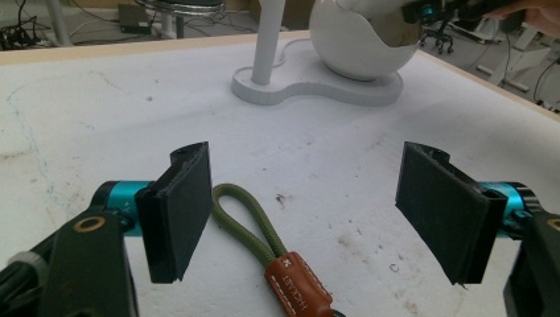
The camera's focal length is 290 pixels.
olive-loop keychain in view: YES
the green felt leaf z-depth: green felt leaf not found
